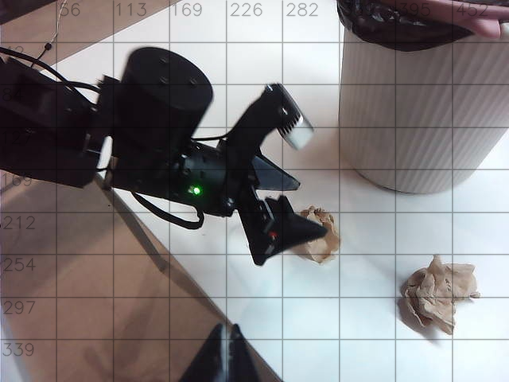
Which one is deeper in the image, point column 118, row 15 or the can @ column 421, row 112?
Point column 118, row 15
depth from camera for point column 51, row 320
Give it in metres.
Around 1.180 m
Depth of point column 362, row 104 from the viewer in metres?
Around 0.391 m
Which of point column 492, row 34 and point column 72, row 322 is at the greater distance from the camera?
Point column 72, row 322
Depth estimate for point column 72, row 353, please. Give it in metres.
Around 1.117 m
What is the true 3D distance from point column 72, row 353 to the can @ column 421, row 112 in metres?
Around 1.207 m
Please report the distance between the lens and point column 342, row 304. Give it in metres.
Around 0.391 m
